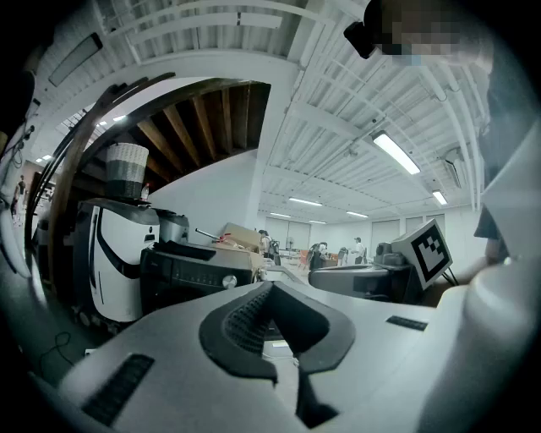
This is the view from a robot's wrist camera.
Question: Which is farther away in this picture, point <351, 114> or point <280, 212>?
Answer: point <280, 212>

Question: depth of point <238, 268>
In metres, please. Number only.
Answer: 0.58

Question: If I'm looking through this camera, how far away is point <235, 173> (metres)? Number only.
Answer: 2.02

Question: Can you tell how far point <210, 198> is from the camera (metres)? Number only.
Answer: 1.89

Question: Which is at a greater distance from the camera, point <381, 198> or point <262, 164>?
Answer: point <381, 198>

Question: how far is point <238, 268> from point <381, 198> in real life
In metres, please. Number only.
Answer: 4.75

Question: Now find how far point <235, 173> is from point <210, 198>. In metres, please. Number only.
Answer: 0.58

